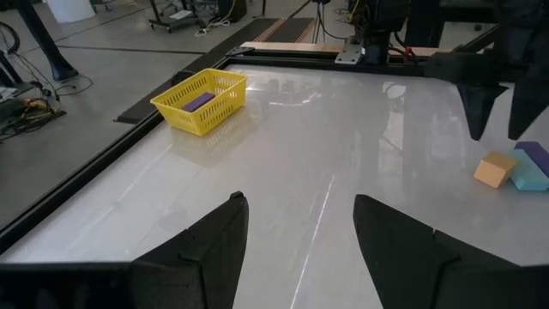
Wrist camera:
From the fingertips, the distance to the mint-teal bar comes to 36 centimetres.
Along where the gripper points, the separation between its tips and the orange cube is 21 centimetres.
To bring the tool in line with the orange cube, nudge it right.
